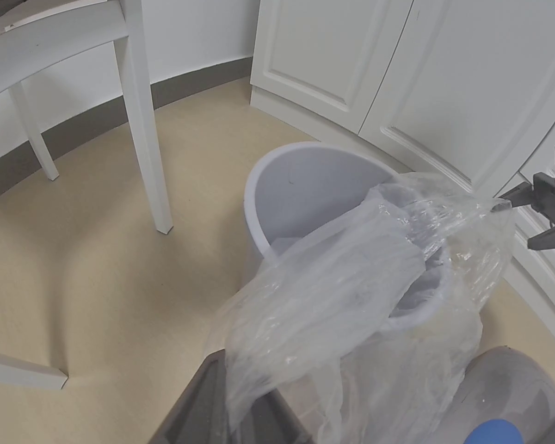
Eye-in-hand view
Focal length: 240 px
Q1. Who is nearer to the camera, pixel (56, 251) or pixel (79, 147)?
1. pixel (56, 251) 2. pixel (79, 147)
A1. 1

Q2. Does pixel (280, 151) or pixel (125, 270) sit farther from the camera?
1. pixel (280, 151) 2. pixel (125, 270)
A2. 2

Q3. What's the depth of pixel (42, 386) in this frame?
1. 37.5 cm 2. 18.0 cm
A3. 2

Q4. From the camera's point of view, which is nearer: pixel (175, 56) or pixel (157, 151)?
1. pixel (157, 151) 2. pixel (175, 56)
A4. 1

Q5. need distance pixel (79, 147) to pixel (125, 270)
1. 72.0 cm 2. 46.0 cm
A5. 2

